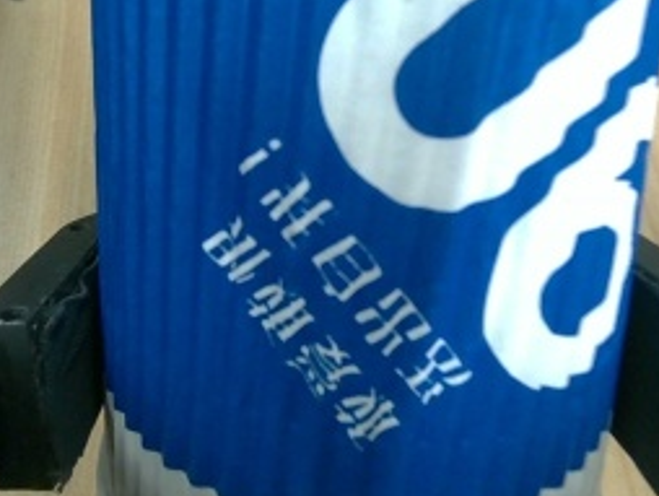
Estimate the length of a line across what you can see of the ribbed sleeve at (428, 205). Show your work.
True size ≈ 5.8 cm
Edges: (99, 205), (639, 205)
Size in pixels = 639 - 99 = 540 px
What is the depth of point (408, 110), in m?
0.048
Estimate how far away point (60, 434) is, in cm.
7.0
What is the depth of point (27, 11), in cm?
20.1
